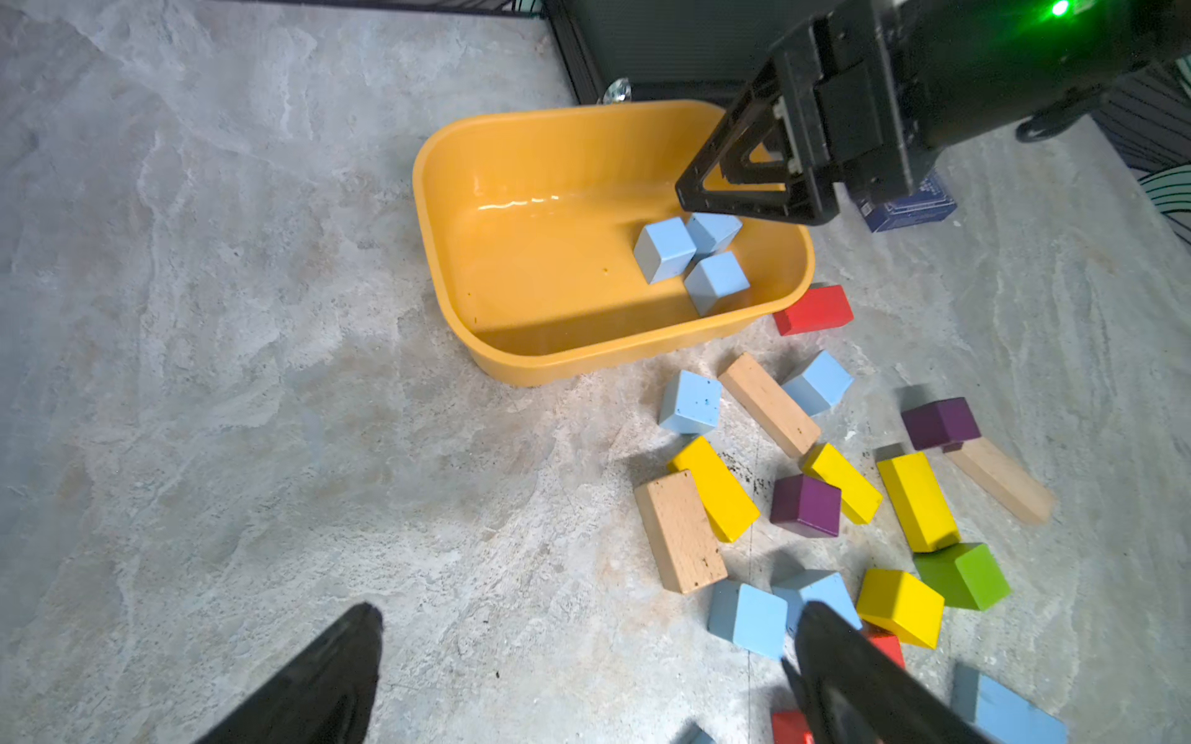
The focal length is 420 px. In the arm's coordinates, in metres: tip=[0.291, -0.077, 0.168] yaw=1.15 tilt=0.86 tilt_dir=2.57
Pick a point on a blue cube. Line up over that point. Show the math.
Blue cube: at (748, 619)
Spot straight below the gripper: (540, 578)
Error right in the picture: about 0.112 m
Error up in the picture: about -0.019 m
Picture right, in the arm's axes = (cos(yaw), sin(yaw)) = (cos(1.15), sin(1.15)) = (0.408, 0.913)
Picture up, in the arm's axes = (-sin(yaw), cos(yaw)) = (-0.913, 0.408)
Move = error right * picture right + error up * picture up = 0.112 * (0.408, 0.913) + (-0.019) * (-0.913, 0.408) = (0.063, 0.095) m
New position = tip + move = (0.291, -0.077) + (0.063, 0.095) = (0.354, 0.018) m
Length of the move = sqrt(0.063^2 + 0.095^2) = 0.114 m
Lined up already (within 0.02 m)? 0.114 >= 0.02, so no
